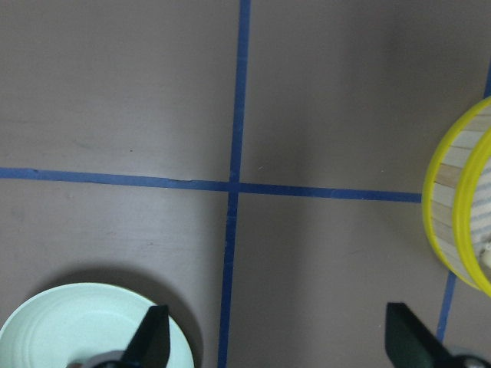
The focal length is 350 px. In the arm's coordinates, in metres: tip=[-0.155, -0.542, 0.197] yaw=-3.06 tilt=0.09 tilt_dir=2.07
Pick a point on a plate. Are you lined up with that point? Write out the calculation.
Plate: pixel (77, 330)
Spot straight below the gripper: (252, 204)
Error right in the picture: about -0.184 m
Error up in the picture: about -0.131 m
Picture right, in the arm's axes = (cos(yaw), sin(yaw)) = (cos(-3.06), sin(-3.06)) = (-0.997, -0.082)
Picture up, in the arm's axes = (-sin(yaw), cos(yaw)) = (0.082, -0.997)
Move = error right * picture right + error up * picture up = -0.184 * (-0.997, -0.082) + (-0.131) * (0.082, -0.997) = (0.173, 0.146) m
Goal = tip + move = (-0.155, -0.542) + (0.173, 0.146) = (0.018, -0.396) m
Length of the move = sqrt(0.173^2 + 0.146^2) = 0.226 m
Lined up (within 0.02 m)? 0.226 >= 0.02, so no
